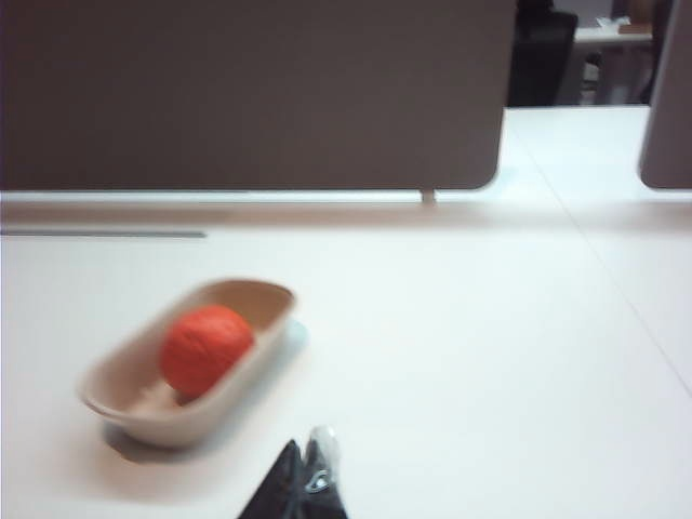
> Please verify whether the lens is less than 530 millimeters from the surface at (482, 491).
Yes
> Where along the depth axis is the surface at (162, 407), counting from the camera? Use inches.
15.6
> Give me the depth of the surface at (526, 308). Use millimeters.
502
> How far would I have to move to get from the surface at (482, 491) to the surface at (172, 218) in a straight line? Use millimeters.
618
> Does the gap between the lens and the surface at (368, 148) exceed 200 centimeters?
No
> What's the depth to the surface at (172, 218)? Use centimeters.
77.0
